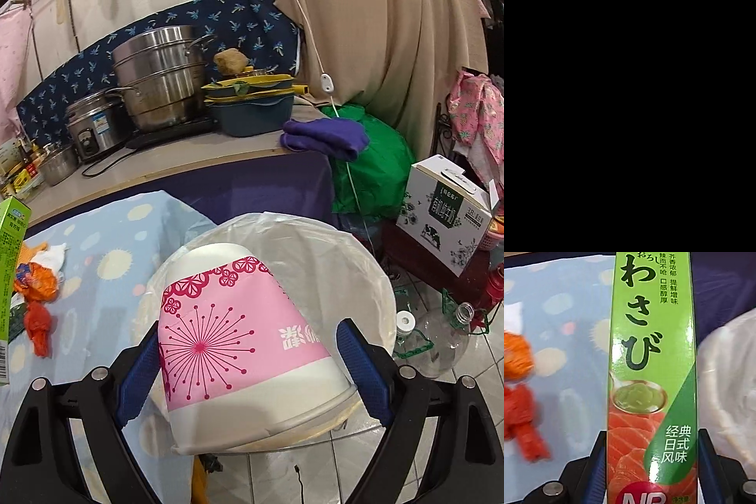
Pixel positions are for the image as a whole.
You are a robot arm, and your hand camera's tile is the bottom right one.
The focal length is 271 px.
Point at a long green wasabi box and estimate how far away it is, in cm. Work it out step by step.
Pixel: (653, 363)
Opposite edges: (607, 390), (696, 390)
Apparent size = 696 - 607 = 89 px
Actual size ≈ 3.8 cm
Depth = focal length · actual size / apparent size = 271 · 3.8 / 89 = 11.6 cm
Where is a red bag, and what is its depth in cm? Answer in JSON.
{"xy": [517, 422], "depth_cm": 23.7}
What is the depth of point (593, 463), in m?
0.09
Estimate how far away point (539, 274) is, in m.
0.43
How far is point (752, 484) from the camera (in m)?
0.08
